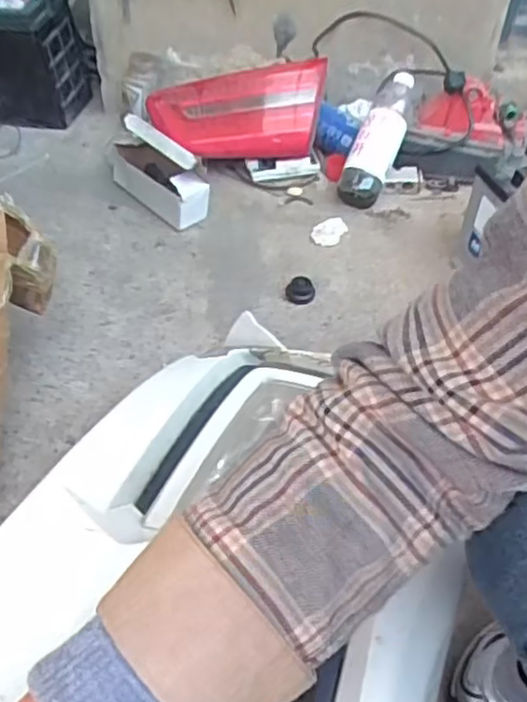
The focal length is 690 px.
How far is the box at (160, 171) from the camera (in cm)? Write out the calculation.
Edge pixels: (114, 142), (207, 214)
Actual size ~ 16.9 cm
Apparent size = sqrt((207 - 114)**2 + (214 - 142)**2) = 118 px
Depth = focal length * actual size / apparent size = 690 * 16.9 / 118 = 98.8 cm
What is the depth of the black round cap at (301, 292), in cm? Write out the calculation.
Edge pixels: (284, 290), (315, 290)
Actual size ~ 4.2 cm
Apparent size = 315 - 284 = 31 px
Depth = focal length * actual size / apparent size = 690 * 4.2 / 31 = 93.5 cm
